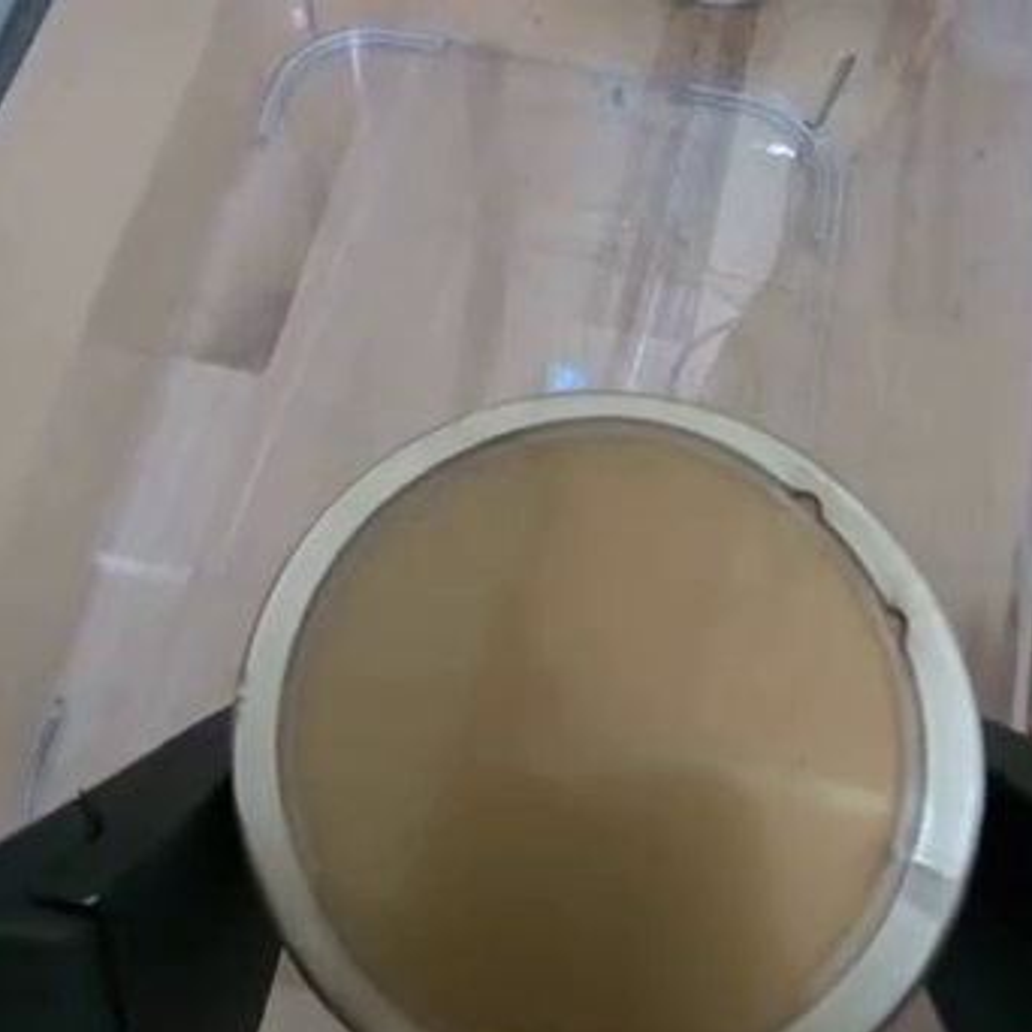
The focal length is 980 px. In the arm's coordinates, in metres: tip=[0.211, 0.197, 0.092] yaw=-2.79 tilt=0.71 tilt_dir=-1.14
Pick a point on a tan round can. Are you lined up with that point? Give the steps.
Tan round can: pixel (614, 764)
Where the gripper would land, going straight down: (575, 714)
Offset right in the image ≈ 0.003 m
Offset up in the image ≈ -0.010 m
Image right, in the arm's axes = (cos(yaw), sin(yaw)) = (cos(-2.79), sin(-2.79)) = (-0.939, -0.344)
Image up, in the arm's axes = (-sin(yaw), cos(yaw)) = (0.344, -0.939)
Move = offset right × image right + offset up × image up = 0.003 × (-0.939, -0.344) + (-0.010) × (0.344, -0.939) = (-0.006, 0.008) m
Target = tip + move = (0.211, 0.197) + (-0.006, 0.008) = (0.205, 0.205) m
Length of the move = √((-0.006)² + 0.008²) = 0.010 m
Lined up (within 0.02 m)? 0.010 < 0.02, so yes
